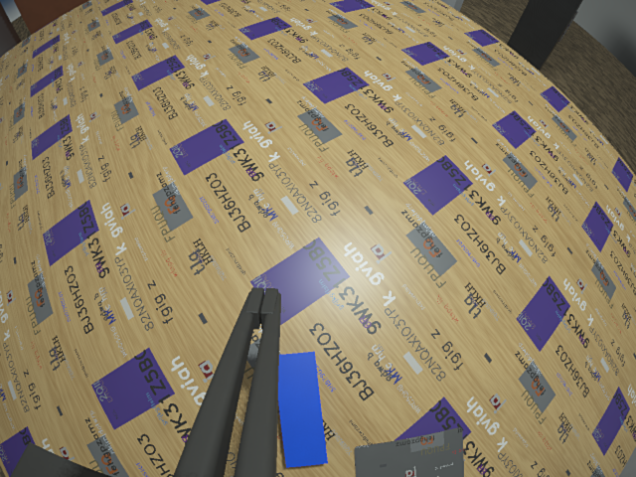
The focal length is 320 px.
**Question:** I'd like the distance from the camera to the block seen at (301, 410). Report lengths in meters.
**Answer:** Depth: 0.194 meters.

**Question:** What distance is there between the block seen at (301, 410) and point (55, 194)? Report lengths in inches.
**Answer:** I'd say 12.6 inches.

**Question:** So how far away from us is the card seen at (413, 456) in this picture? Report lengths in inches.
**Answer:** It's about 7.6 inches away.

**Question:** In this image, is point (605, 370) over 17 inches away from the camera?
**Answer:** no

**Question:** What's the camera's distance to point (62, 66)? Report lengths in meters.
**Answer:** Point (62, 66) sits about 0.354 meters away.

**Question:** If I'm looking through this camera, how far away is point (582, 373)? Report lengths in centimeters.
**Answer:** Approximately 22.1 centimeters.

